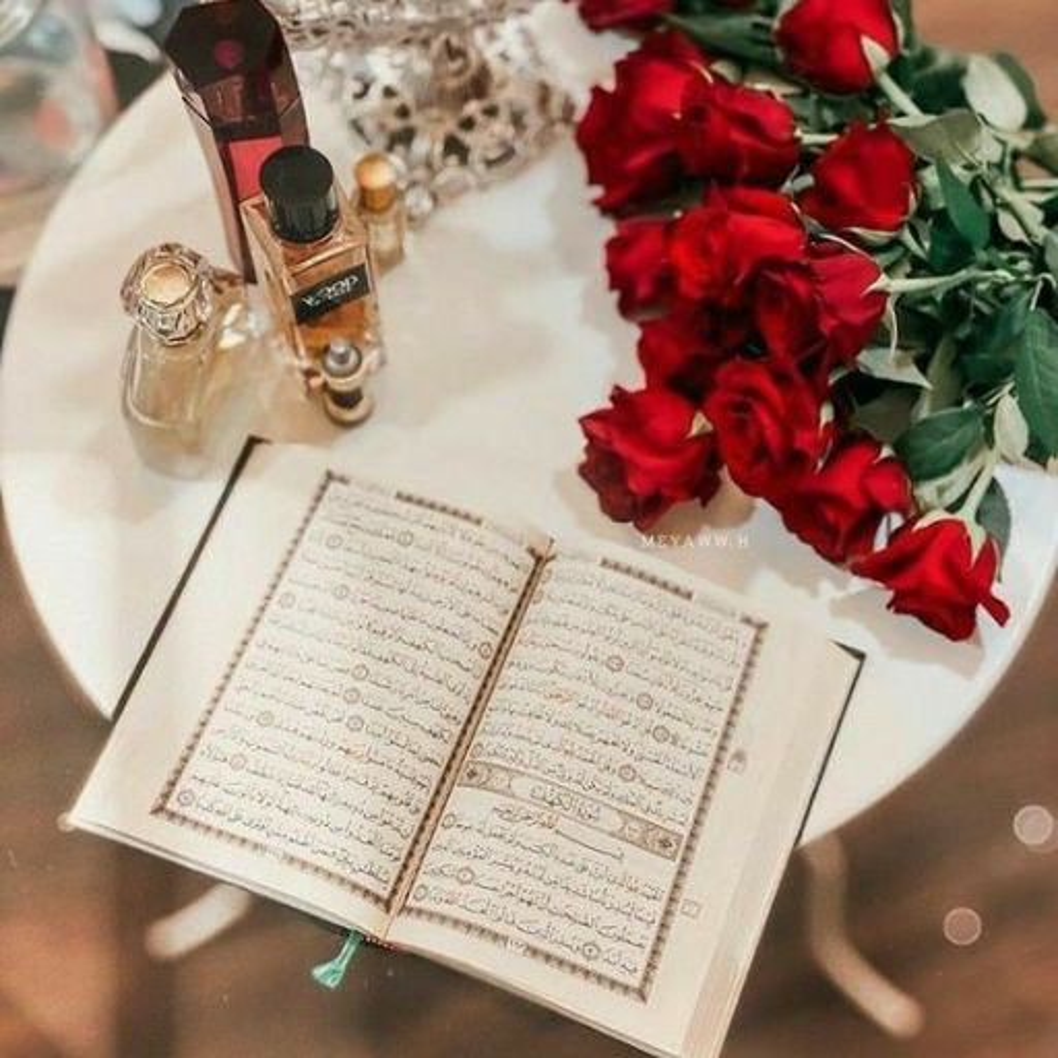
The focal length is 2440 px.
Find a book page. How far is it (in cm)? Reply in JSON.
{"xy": [310, 689], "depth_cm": 111.2}
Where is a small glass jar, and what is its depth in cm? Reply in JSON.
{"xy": [176, 352], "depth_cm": 111.6}
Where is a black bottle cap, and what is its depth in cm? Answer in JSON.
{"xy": [300, 193], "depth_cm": 105.8}
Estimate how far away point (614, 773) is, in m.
1.093
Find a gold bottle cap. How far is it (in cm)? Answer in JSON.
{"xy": [170, 292], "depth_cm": 108.1}
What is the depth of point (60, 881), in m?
1.135
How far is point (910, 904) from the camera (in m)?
1.138
